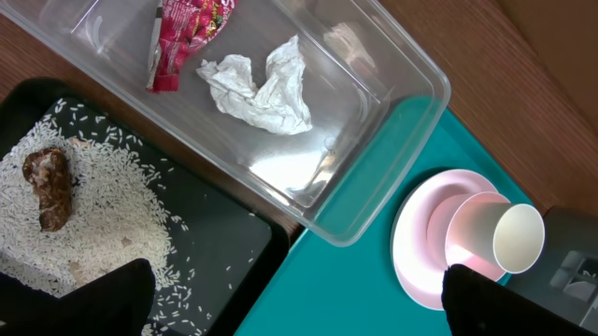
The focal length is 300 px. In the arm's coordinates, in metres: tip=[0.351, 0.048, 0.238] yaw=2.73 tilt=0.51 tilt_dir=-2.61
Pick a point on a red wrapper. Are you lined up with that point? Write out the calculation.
Red wrapper: at (192, 20)
Where the gripper would land: (228, 188)
Offset right in the image ≈ -0.036 m
Offset up in the image ≈ 0.160 m
Image right, in the arm's axes = (cos(yaw), sin(yaw)) = (cos(2.73), sin(2.73)) = (-0.916, 0.400)
Image up, in the arm's axes = (-sin(yaw), cos(yaw)) = (-0.400, -0.916)
Move = offset right · image right + offset up · image up = -0.036 · (-0.916, 0.400) + 0.160 · (-0.400, -0.916) = (-0.031, -0.161) m
Goal = tip + move = (0.351, 0.048) + (-0.031, -0.161) = (0.320, -0.113) m
Distance to move = √((-0.031)² + (-0.161)²) = 0.164 m
Lined up (within 0.02 m)? 0.164 ≥ 0.02, so no
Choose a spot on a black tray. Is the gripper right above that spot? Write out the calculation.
Black tray: at (229, 238)
Where the gripper would land: (228, 188)
Offset right in the image ≈ 0.000 m
Offset up in the image ≈ -0.056 m
Image right, in the arm's axes = (cos(yaw), sin(yaw)) = (cos(2.73), sin(2.73)) = (-0.916, 0.400)
Image up, in the arm's axes = (-sin(yaw), cos(yaw)) = (-0.400, -0.916)
Move = offset right · image right + offset up · image up = 0.000 · (-0.916, 0.400) + (-0.056) · (-0.400, -0.916) = (0.022, 0.051) m
Goal = tip + move = (0.351, 0.048) + (0.022, 0.051) = (0.373, 0.099) m
Distance to move = √(0.022² + 0.051²) = 0.056 m
Lined up (within 0.02 m)? 0.056 ≥ 0.02, so no
